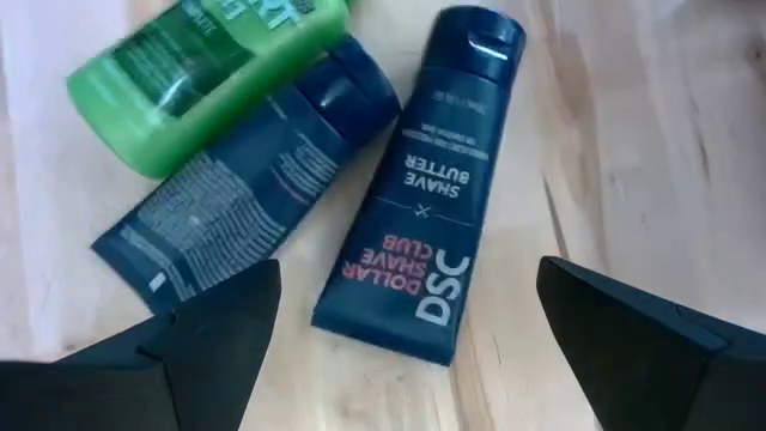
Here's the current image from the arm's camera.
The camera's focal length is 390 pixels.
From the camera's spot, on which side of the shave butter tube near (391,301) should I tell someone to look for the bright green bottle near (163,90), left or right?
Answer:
left
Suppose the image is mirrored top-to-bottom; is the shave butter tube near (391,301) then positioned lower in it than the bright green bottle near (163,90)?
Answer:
no
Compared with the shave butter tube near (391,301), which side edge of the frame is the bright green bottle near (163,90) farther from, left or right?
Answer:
right
